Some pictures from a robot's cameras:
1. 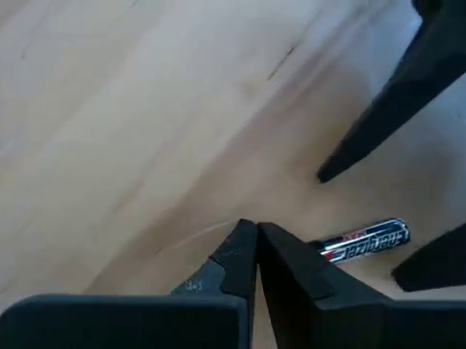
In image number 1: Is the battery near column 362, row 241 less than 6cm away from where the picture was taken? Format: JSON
{"value": false}
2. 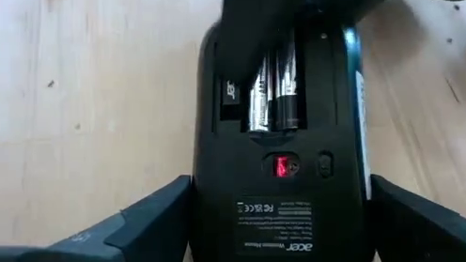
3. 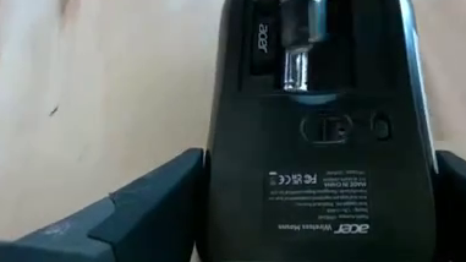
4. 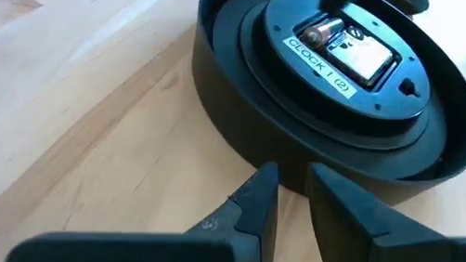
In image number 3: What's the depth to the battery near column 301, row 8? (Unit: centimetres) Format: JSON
{"value_cm": 10.2}
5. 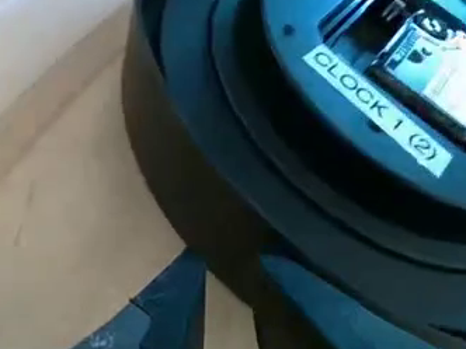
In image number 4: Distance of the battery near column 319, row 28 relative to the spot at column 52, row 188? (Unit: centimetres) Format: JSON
{"value_cm": 16.3}
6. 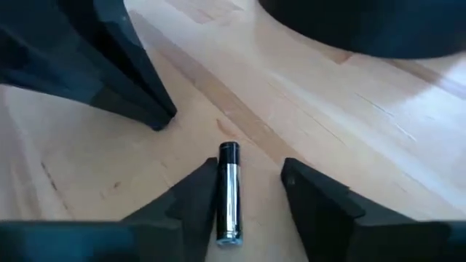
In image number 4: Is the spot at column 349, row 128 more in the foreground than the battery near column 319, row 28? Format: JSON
{"value": true}
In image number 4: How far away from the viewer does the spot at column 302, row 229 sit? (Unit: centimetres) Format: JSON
{"value_cm": 14.9}
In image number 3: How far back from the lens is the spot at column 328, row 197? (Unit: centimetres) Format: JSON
{"value_cm": 8.7}
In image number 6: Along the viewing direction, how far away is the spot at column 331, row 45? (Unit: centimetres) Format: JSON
{"value_cm": 15.3}
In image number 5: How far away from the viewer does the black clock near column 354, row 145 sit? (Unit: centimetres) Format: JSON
{"value_cm": 13.6}
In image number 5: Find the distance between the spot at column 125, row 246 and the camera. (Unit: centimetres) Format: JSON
{"value_cm": 12.9}
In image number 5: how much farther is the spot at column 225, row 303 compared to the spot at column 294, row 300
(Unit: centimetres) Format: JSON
{"value_cm": 5.6}
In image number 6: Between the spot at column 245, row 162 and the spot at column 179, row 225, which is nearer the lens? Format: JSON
{"value": "spot at column 179, row 225"}
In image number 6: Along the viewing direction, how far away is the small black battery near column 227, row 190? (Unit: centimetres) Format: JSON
{"value_cm": 10.0}
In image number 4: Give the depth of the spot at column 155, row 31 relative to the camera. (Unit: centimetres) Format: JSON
{"value_cm": 20.0}
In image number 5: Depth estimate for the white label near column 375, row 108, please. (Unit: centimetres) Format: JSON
{"value_cm": 14.6}
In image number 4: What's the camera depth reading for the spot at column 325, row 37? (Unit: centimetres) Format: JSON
{"value_cm": 17.7}
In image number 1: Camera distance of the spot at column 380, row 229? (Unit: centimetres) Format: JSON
{"value_cm": 9.7}
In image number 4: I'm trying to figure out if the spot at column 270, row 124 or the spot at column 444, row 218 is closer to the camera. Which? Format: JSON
{"value": "spot at column 270, row 124"}
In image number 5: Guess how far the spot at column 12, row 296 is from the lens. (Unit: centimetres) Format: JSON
{"value_cm": 10.9}
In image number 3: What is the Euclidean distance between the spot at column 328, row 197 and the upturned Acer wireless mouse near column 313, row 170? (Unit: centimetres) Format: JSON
{"value_cm": 0.7}
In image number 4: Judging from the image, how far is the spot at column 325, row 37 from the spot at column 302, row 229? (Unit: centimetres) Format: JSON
{"value_cm": 11.1}
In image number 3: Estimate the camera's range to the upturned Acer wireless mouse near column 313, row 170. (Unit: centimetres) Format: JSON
{"value_cm": 9.0}
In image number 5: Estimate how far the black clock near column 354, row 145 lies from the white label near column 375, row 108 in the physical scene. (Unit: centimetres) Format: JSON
{"value_cm": 1.8}
